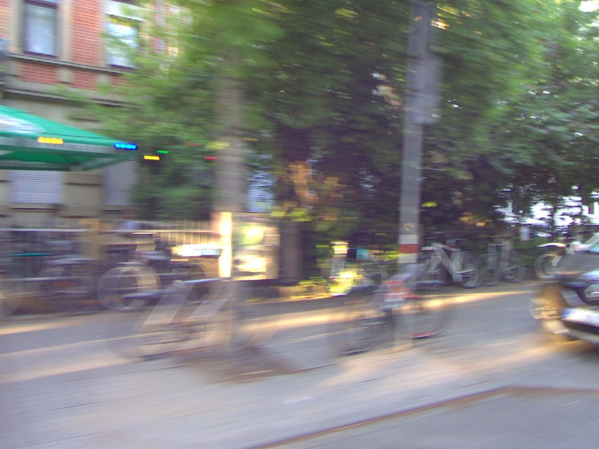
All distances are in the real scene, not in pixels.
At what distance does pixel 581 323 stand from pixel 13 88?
41.7 feet

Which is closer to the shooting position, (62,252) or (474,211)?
(62,252)

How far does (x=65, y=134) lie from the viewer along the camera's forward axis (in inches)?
315

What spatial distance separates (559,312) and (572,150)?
7626mm

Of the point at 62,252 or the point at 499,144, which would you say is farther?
the point at 499,144

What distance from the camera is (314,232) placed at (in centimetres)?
917

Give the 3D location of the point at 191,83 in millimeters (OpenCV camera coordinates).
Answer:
(-1750, -2175, 8215)

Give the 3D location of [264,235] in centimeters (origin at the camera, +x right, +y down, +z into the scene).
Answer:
(-57, 16, 826)

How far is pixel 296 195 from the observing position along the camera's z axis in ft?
30.8

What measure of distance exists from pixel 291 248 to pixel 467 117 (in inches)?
139

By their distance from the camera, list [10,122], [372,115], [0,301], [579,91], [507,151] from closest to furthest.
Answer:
[0,301], [372,115], [10,122], [507,151], [579,91]

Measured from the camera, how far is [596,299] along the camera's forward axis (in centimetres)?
562

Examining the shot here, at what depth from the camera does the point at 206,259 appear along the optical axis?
7.93 metres

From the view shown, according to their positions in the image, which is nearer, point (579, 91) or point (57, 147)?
point (57, 147)

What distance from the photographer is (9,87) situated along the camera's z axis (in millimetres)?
12194

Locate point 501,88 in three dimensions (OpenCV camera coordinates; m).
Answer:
(3.28, -2.14, 8.67)

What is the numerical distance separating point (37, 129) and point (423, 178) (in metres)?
7.87

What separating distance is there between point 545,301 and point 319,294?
12.3ft

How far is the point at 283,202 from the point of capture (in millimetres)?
9540

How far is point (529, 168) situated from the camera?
13033 millimetres

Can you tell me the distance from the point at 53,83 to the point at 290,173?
6.42 meters

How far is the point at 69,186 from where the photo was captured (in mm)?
13211

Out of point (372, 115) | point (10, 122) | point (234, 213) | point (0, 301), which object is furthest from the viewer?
point (10, 122)
